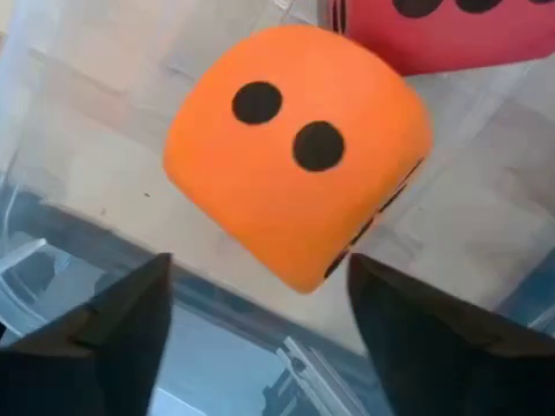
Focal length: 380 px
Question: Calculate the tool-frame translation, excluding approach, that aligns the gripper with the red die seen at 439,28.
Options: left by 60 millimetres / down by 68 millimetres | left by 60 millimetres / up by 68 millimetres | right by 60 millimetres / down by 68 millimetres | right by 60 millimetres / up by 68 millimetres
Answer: right by 60 millimetres / up by 68 millimetres

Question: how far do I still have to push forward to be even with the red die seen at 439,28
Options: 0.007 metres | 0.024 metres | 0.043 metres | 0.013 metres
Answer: 0.043 metres

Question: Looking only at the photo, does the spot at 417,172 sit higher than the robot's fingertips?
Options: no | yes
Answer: yes

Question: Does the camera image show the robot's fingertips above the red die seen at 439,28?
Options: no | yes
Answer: no

